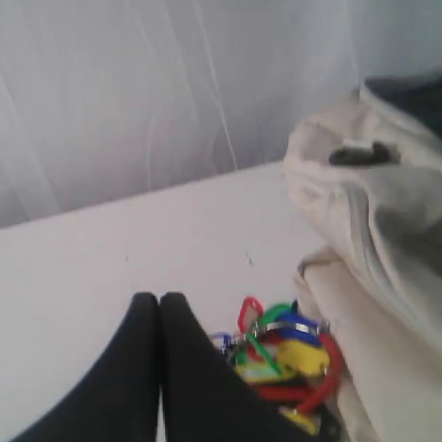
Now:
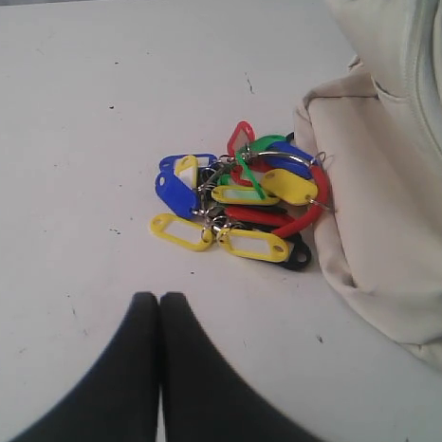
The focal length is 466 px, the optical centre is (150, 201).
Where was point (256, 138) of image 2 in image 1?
[264, 310]
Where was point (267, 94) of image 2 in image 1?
[266, 264]
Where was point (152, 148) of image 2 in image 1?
hidden
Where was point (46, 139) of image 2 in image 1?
[75, 344]
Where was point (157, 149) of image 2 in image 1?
hidden
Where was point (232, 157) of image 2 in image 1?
[244, 335]
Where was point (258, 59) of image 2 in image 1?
[250, 232]
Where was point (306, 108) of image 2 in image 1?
[302, 276]
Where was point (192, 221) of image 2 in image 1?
hidden
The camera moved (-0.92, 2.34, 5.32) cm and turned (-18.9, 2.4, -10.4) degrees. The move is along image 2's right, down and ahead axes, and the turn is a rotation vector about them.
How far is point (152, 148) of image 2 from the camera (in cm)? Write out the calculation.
In image 1: hidden, so can't triangulate
Depth by eye ≈ 39.7 cm
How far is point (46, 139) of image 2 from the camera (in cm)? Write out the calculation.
In image 1: (75, 344)
Lens distortion: small
Corrected for the turn = (75, 344) rotated by (18.9, -2.4, 10.4) degrees = (48, 170)
Disparity in y = 170 - 139 = 31 px
Pixels from centre = 170 - 201 = -31 px
Depth = (focal length × move down - pixels from centre × move ahead) / disparity = (466 × 2.34 - (-31) × 5.32) / 31 = (1090.44 - (-164.92)) / 31 = 1255.36 / 31 = 40.5 cm
